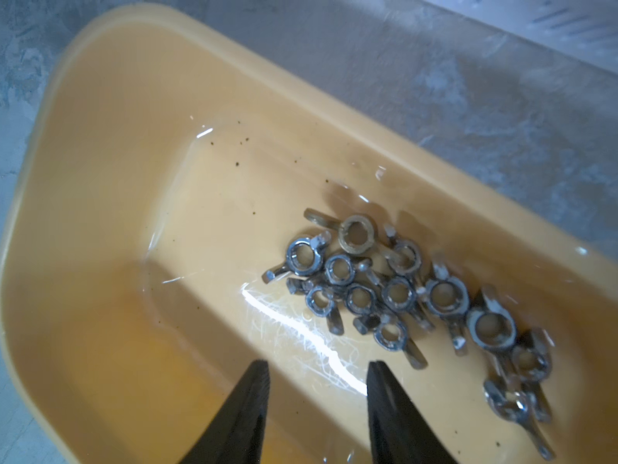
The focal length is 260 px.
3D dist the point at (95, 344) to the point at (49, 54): 208 mm
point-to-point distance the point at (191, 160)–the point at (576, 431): 222 mm
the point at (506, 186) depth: 113 mm
